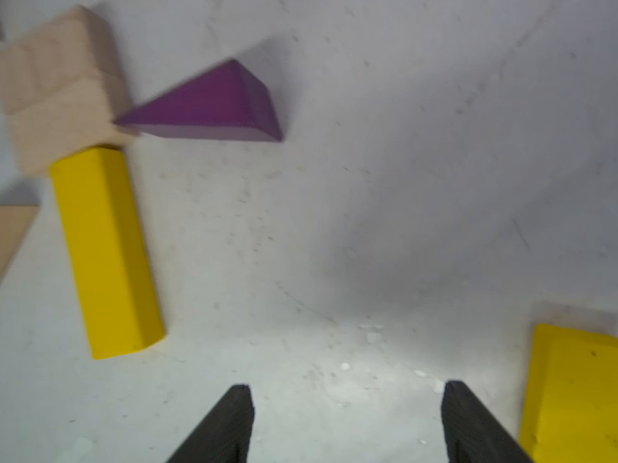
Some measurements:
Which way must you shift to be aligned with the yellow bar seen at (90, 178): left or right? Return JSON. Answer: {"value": "left"}
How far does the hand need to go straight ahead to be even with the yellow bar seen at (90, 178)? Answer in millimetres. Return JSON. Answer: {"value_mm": 80}
